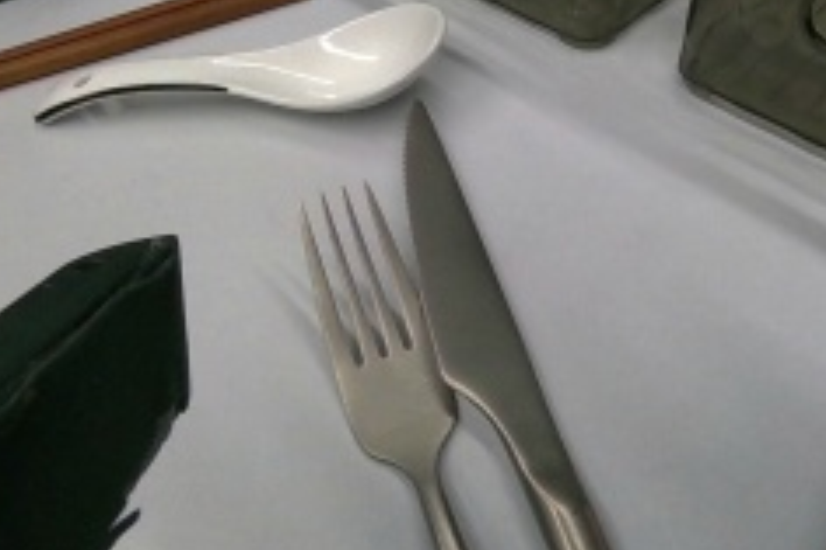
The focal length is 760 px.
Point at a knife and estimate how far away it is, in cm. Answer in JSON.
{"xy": [474, 331], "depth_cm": 17.4}
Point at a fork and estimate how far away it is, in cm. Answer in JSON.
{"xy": [397, 394], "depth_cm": 16.6}
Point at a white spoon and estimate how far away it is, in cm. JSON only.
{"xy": [341, 71], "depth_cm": 22.7}
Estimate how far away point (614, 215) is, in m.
0.20
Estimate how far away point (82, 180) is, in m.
0.22
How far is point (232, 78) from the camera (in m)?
0.23
